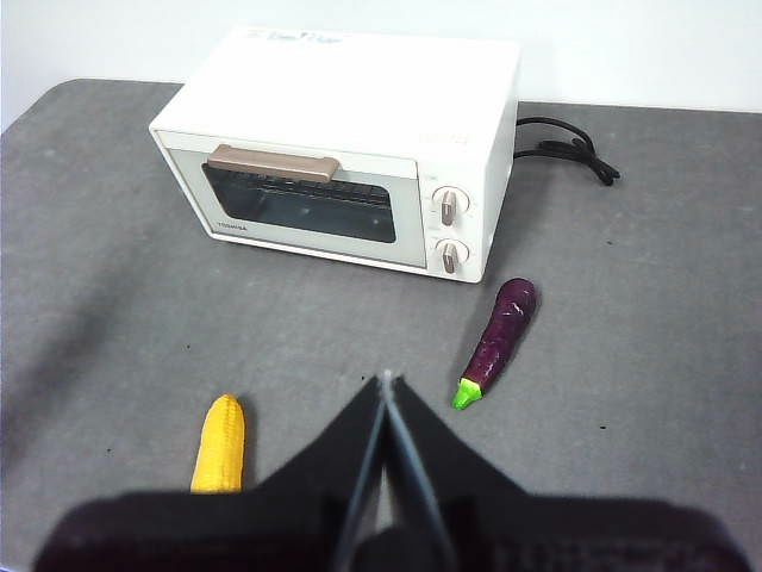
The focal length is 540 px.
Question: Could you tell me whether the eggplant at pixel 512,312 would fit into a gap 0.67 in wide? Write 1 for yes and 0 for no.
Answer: 0

